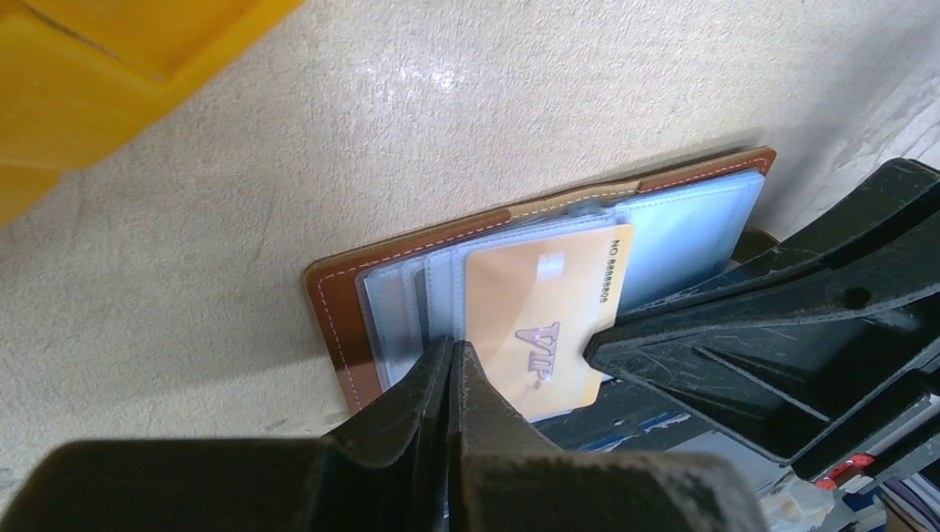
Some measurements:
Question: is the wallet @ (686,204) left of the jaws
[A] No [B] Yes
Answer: [A] No

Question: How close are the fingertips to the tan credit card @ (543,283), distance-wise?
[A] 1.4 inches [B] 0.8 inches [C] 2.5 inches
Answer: [A] 1.4 inches

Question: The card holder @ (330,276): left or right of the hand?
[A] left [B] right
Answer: [A] left

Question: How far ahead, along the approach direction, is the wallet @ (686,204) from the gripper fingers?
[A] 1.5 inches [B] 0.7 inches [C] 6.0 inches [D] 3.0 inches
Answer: [A] 1.5 inches

